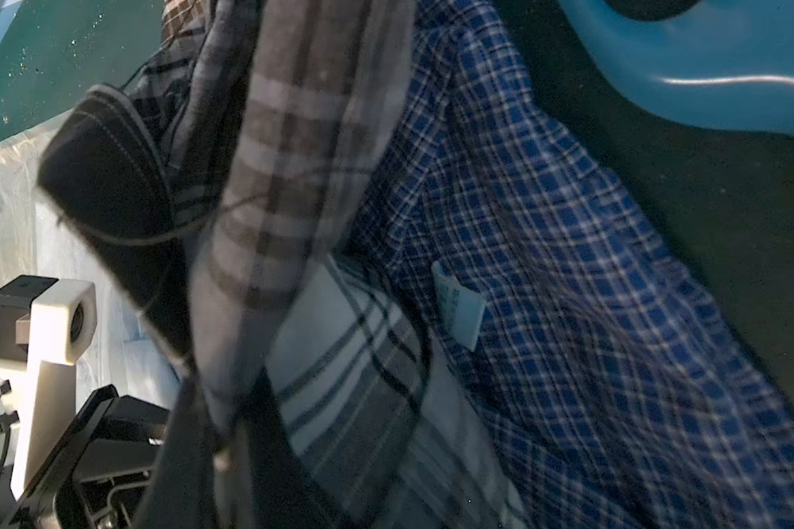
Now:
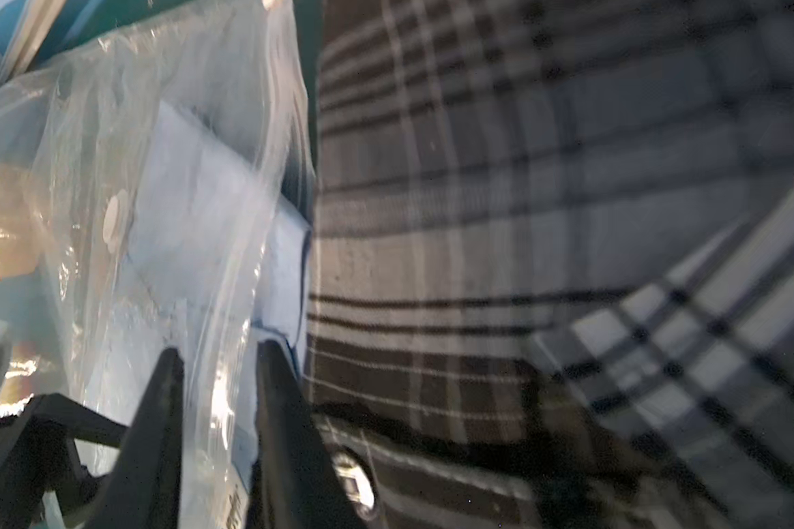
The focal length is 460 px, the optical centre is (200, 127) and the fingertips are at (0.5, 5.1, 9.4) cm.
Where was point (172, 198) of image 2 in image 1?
[64, 267]
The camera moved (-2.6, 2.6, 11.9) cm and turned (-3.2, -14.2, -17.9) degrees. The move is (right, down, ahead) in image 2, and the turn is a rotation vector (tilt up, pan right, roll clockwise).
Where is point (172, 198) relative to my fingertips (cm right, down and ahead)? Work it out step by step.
In image 1: (64, 267)
Lens distortion: small, but non-square pixels can throw off triangulation
Estimated depth ≈ 33.2 cm
Right of the camera ≈ -2.0 cm
Down from the camera ≈ 4.8 cm
Offset = (right, down, depth) - fingertips = (-2.0, 4.8, 33.2) - (0.5, 5.1, 9.4) = (-2.5, -0.3, 23.8) cm
Is that point where the fingertips would close? no
